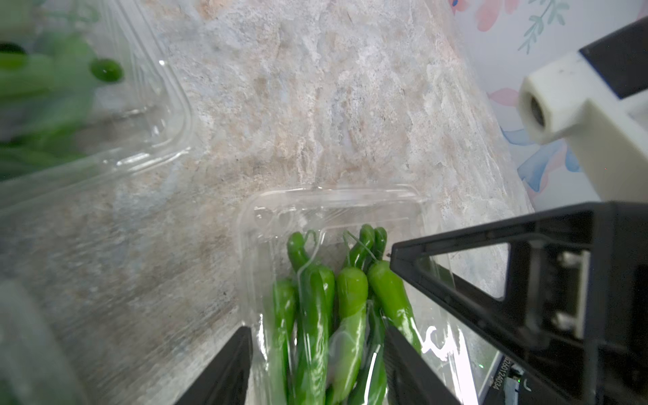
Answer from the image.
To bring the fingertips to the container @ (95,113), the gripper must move 0.12 metres left, 0.08 metres up and 0.07 metres forward.
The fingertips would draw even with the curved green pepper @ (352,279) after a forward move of 0.05 metres.
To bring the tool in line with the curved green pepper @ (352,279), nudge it right.
